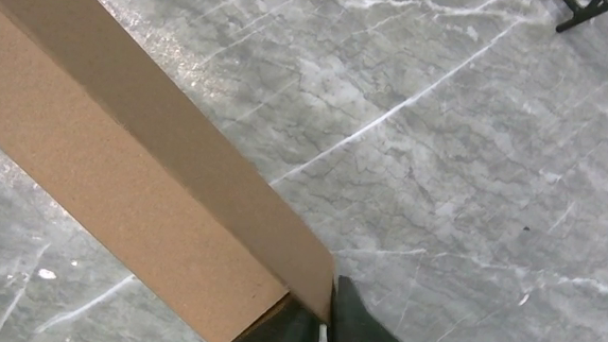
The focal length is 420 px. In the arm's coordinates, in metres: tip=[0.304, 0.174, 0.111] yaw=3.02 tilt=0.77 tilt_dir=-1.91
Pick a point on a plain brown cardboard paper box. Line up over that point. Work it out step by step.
Plain brown cardboard paper box: at (92, 119)
Spot straight below the gripper: (301, 244)
Error right in the picture ~ -0.067 m
Error up in the picture ~ 0.055 m
Picture right, in the arm's axes = (cos(yaw), sin(yaw)) = (cos(3.02), sin(3.02)) = (-0.993, 0.121)
Picture up, in the arm's axes = (-sin(yaw), cos(yaw)) = (-0.121, -0.993)
Move = error right * picture right + error up * picture up = -0.067 * (-0.993, 0.121) + 0.055 * (-0.121, -0.993) = (0.060, -0.063) m
New position = tip + move = (0.304, 0.174) + (0.060, -0.063) = (0.364, 0.111) m
Distance to move = sqrt(0.060**2 + (-0.063)**2) = 0.087 m
Lined up before the move (within 0.02 m)? 0.087 >= 0.02, so no
